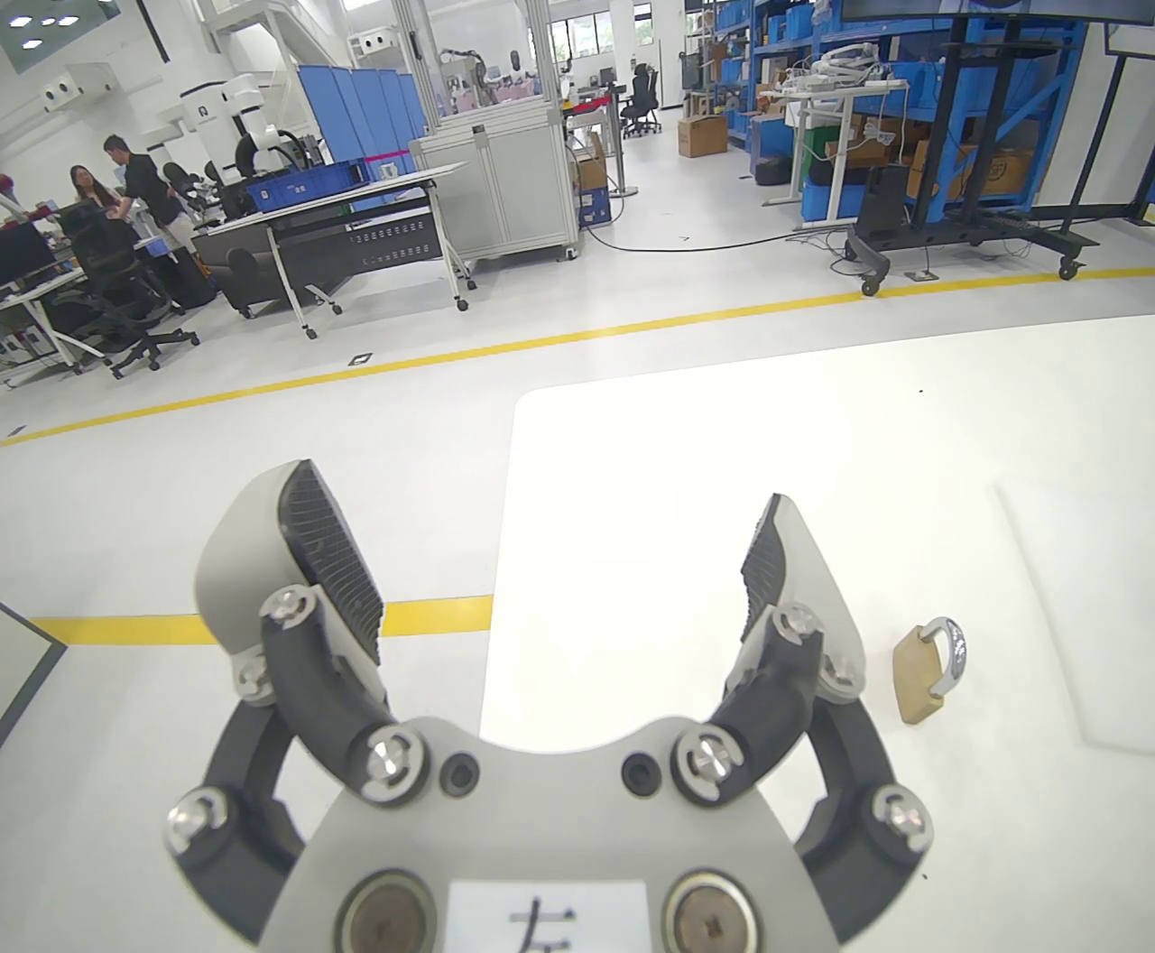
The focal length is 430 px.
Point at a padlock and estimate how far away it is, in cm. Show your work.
Pixel: (920, 680)
Edges: (929, 622), (929, 715)
Size in the image = 715 - 622 = 93 px
True size: about 4.8 cm
Distance from the camera = focal length * true size / size in the image = 430 * 4.8 / 93 = 22.2 cm
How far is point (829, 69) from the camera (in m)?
2.376
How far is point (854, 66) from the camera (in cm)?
233.4
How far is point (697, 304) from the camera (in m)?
2.282
